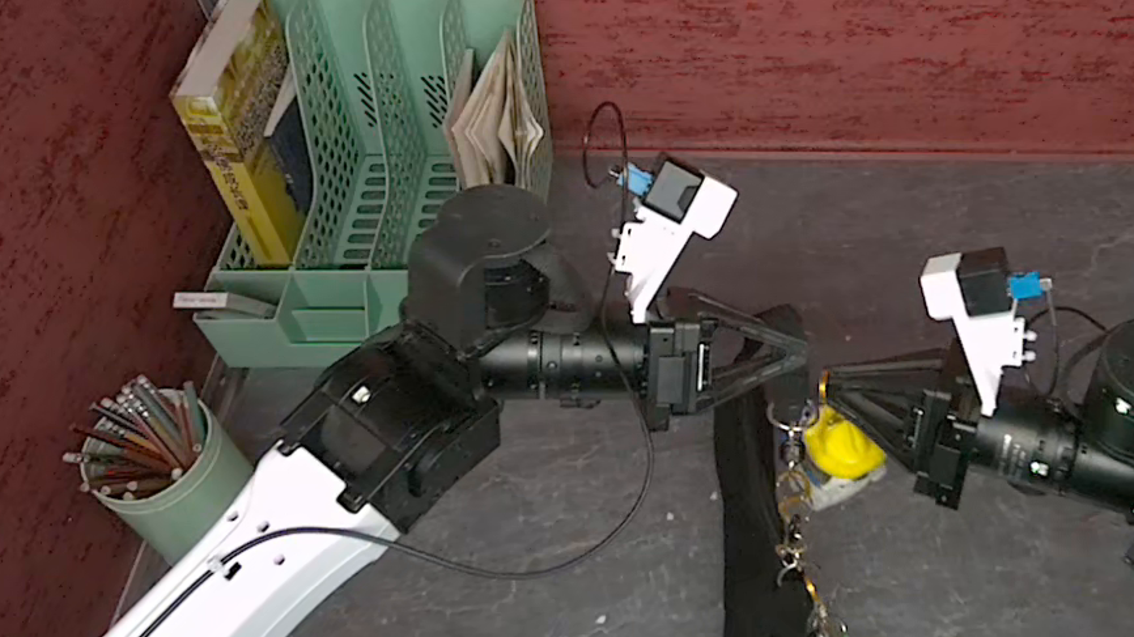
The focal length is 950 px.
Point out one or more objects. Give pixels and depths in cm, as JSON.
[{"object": "yellow book", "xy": [223, 98], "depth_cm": 92.2}]
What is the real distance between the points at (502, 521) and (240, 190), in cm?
44.3
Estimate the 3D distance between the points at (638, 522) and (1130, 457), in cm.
53.0
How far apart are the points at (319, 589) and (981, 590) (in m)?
0.64
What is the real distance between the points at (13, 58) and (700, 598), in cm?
74.4
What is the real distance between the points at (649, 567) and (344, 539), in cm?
49.6
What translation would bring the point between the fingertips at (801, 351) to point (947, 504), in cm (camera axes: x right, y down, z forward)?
8.5, 8.9, -1.0
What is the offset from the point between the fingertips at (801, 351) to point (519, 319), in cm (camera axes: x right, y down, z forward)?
-15.4, -2.5, -7.7
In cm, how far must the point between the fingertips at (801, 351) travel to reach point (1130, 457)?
18.8
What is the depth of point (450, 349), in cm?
48.0
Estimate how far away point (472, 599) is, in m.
0.87
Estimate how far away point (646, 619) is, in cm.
86.6
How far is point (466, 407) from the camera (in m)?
0.50
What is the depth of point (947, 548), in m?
0.91
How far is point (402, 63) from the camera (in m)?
1.10
